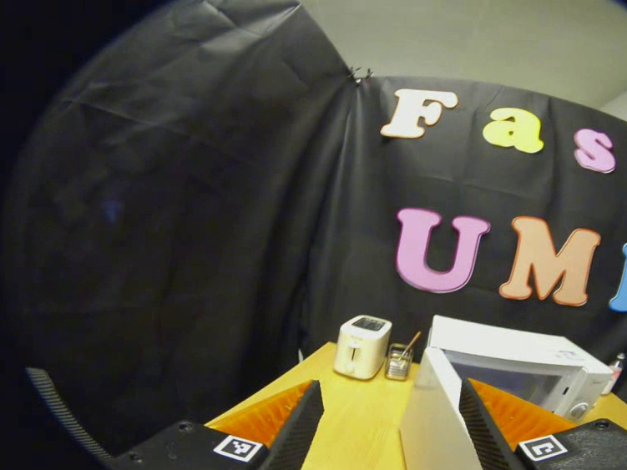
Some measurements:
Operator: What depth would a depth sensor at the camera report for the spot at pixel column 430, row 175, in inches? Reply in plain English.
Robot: The depth is 33.6 inches.
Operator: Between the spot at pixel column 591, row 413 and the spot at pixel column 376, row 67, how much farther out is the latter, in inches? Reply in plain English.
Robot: The spot at pixel column 376, row 67 is 34.9 inches farther back.
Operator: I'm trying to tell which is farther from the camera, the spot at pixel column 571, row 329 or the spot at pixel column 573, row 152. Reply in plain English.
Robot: I'd go with the spot at pixel column 573, row 152.
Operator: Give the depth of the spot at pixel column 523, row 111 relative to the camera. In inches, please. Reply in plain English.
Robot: Somewhere near 27.7 inches.
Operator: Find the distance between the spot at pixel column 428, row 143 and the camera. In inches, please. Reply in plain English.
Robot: 34.2 inches from the camera.
